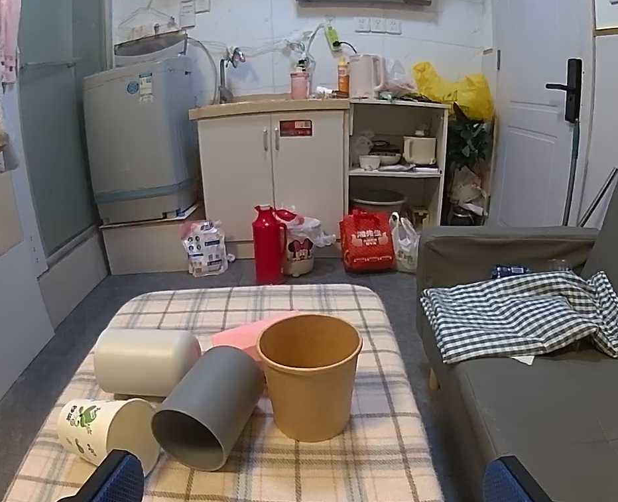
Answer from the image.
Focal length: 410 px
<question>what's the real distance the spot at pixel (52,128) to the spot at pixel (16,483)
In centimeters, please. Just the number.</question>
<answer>177</answer>
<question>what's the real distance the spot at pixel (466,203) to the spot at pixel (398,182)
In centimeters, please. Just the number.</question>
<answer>42</answer>
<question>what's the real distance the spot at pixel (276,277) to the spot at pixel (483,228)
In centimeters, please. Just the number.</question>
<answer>97</answer>
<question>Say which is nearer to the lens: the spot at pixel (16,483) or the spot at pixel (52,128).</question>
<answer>spot at pixel (16,483)</answer>
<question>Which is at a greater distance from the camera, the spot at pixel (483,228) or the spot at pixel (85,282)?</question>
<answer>spot at pixel (85,282)</answer>
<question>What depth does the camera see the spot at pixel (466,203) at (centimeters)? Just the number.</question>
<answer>220</answer>
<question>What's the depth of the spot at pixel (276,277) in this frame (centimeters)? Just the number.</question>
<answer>182</answer>
